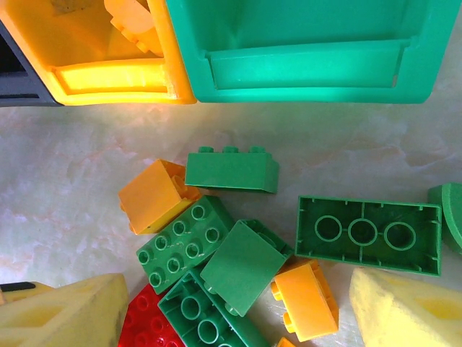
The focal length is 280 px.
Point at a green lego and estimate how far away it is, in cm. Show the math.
Pixel: (232, 170)
Edges: (231, 189), (233, 147)
Size in the image = √((233 − 231)² + (189 − 147)²) = 42 px
Actual size ≈ 2.5 cm
Distance = focal length × actual size ÷ size in the image = 280 × 2.5 ÷ 42 = 16.7 cm
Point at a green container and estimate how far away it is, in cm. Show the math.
Pixel: (356, 50)
Edges: (181, 51), (444, 51)
Size in the image = 444 − 181 = 263 px
Actual size ≈ 11.9 cm
Distance = focal length × actual size ÷ size in the image = 280 × 11.9 ÷ 263 = 12.7 cm
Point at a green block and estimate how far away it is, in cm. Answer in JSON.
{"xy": [366, 233], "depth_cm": 14.0}
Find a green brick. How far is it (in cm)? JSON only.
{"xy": [196, 312], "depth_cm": 16.3}
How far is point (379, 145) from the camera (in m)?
0.158
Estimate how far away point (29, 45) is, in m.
0.185
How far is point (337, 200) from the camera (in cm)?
14.5
